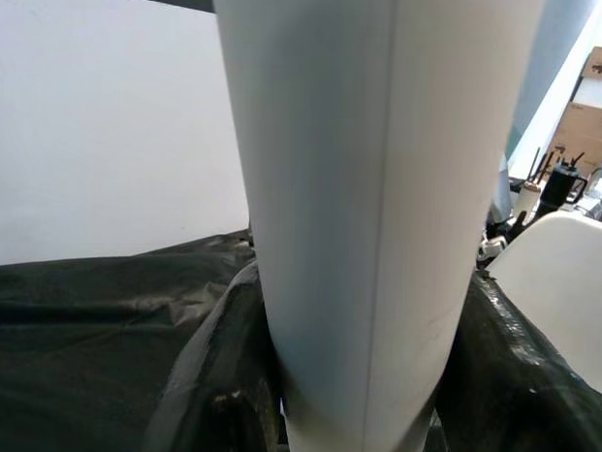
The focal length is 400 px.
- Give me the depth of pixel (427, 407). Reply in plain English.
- In this image, the depth of pixel (427, 407) is roughly 7.0 cm.
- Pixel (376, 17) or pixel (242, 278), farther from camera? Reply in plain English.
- Of the pair pixel (376, 17) and pixel (242, 278), the one farther out is pixel (242, 278).
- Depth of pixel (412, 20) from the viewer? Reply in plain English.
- The distance from the camera to pixel (412, 20) is 4.8 cm.
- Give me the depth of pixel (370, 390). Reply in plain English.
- The z-distance from the camera to pixel (370, 390) is 6.2 cm.
